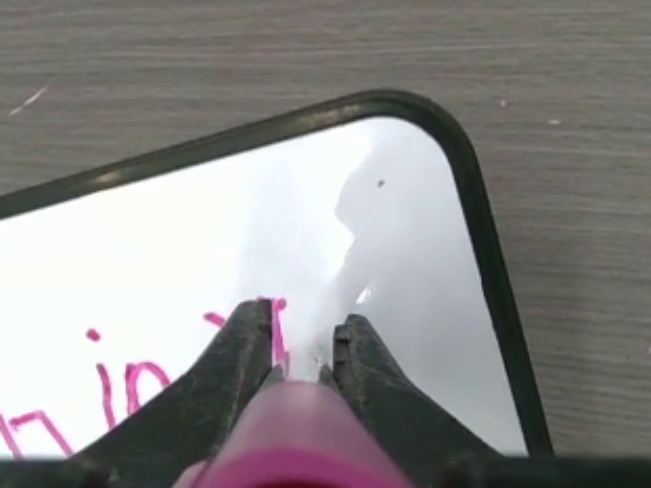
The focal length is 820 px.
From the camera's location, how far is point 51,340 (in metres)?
0.210

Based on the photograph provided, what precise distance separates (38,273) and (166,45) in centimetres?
21.0

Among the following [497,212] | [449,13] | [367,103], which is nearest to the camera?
[367,103]

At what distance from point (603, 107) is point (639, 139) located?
0.018 m

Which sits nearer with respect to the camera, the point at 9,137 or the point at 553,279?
the point at 553,279

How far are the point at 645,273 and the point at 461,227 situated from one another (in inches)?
5.35

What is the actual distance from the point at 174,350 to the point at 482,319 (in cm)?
7.5

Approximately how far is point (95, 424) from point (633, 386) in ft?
0.567

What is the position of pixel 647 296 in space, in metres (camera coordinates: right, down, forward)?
(0.110, 0.018, 0.280)

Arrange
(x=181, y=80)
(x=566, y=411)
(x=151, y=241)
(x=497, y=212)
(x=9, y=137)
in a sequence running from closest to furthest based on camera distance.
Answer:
1. (x=151, y=241)
2. (x=566, y=411)
3. (x=497, y=212)
4. (x=181, y=80)
5. (x=9, y=137)

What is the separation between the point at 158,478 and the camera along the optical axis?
0.076 metres

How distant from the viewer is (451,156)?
170 millimetres

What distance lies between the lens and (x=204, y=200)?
0.610 ft

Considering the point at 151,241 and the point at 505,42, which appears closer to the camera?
the point at 151,241

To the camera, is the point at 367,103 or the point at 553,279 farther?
the point at 553,279

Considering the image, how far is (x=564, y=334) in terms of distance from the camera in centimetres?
28.6

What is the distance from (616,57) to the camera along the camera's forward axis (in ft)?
1.011

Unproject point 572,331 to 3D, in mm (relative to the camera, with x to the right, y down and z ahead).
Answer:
(86, 30, 285)

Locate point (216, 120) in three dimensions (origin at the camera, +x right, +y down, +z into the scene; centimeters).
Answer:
(-4.8, -5.5, 36.3)

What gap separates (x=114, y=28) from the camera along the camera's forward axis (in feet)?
1.317

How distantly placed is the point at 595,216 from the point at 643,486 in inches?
10.76

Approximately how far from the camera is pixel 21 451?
224 mm

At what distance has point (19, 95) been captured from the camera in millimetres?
411
